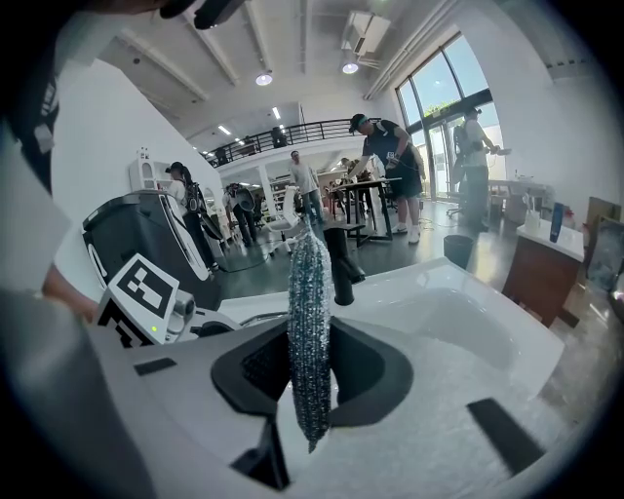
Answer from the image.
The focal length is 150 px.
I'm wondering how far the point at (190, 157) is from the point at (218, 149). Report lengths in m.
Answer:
3.12
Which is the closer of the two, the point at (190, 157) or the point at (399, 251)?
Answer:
point at (399, 251)
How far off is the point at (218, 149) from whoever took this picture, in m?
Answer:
4.60
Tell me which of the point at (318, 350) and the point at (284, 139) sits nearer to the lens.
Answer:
point at (318, 350)
